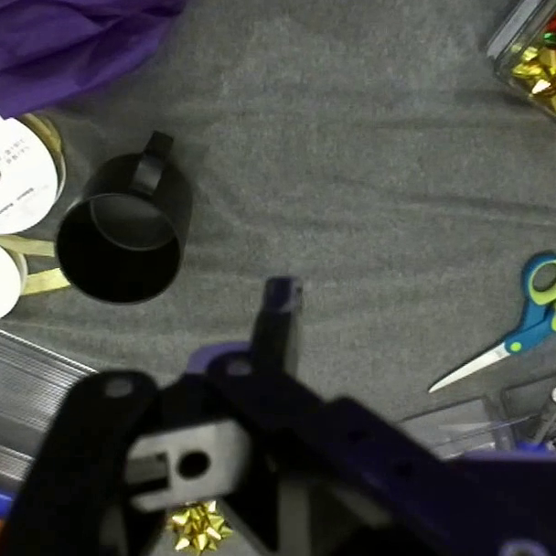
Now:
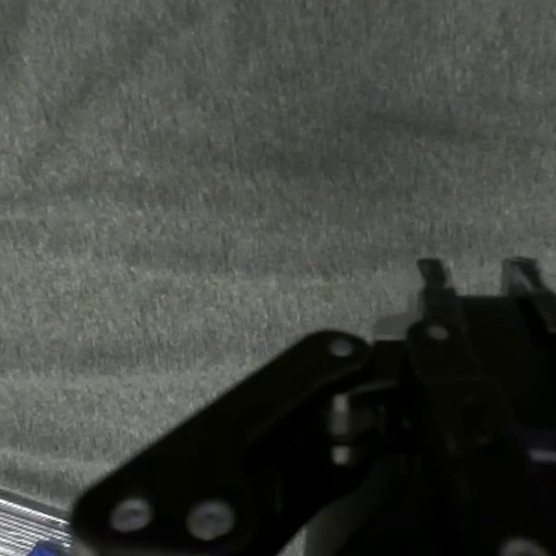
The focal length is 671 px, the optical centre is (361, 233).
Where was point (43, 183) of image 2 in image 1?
[202, 236]
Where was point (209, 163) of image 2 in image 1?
[281, 226]
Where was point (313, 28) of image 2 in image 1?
[332, 165]
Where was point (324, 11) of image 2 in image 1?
[337, 158]
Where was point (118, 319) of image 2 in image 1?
[230, 304]
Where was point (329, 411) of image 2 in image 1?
on the gripper
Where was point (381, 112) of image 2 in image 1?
[364, 202]
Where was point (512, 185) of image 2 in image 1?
[429, 235]
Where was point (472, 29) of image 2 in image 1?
[406, 164]
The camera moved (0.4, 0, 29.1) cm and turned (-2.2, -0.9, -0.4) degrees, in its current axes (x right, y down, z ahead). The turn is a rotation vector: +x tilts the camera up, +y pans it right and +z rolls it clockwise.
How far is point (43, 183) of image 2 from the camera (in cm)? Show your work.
In image 1: (202, 236)
Lens distortion: small
Without the rotation = (202, 236) rotated by (2.2, 0.9, 0.4) degrees = (213, 209)
Disparity in x = 213 - 43 = 170 px
Pixels from centre = 213 - 361 = -148 px
Depth = (focal length · move right - pixels from centre · move ahead) / disparity = (671 · 0.4 - (-148) · 29.1) / 170 = (268.4 - (-4306.8)) / 170 = 4575.2 / 170 = 26.9 cm
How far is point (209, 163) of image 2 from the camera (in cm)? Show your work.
In image 1: (281, 226)
Lens distortion: small
Without the rotation = (281, 226) rotated by (2.2, 0.9, 0.4) degrees = (292, 200)
Disparity in x = 292 - 209 = 83 px
Pixels from centre = 292 - 361 = -69 px
Depth = (focal length · move right - pixels from centre · move ahead) / disparity = (671 · 0.4 - (-69) · 29.1) / 83 = (268.4 - (-2007.9)) / 83 = 2276.3 / 83 = 27.4 cm
